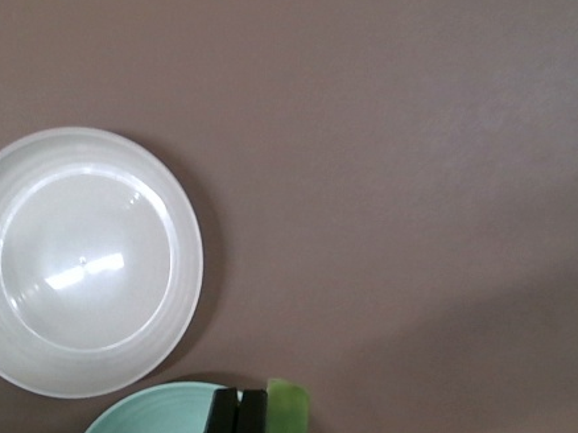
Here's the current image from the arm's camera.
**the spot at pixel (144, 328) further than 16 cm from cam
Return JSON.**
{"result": true}

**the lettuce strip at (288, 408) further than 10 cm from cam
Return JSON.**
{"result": true}

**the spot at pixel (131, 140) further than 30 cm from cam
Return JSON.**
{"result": true}

